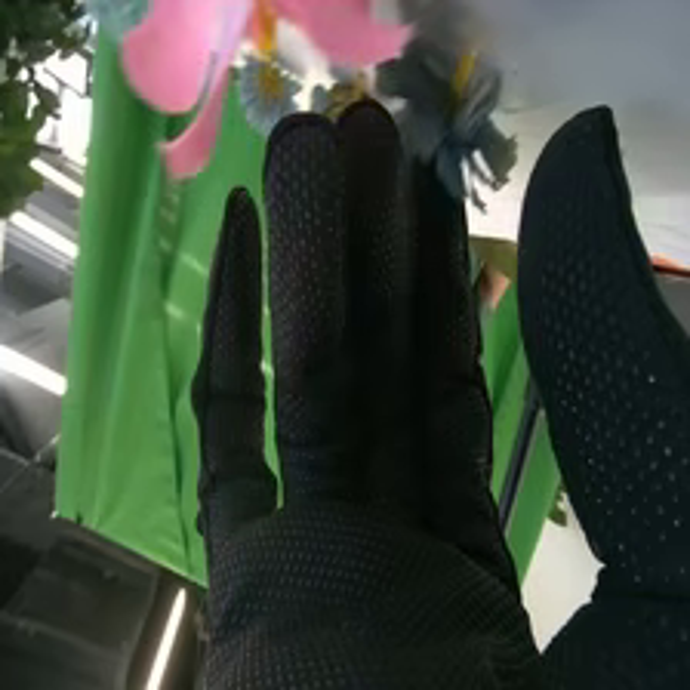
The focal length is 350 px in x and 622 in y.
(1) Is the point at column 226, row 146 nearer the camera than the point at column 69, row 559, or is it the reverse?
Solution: The point at column 226, row 146
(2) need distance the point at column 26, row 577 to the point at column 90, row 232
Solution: Roughly 51.6 inches
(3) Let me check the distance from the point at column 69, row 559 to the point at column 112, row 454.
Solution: Roughly 40.5 inches
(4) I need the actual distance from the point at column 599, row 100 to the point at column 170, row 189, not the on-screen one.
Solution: Roughly 47.3 inches
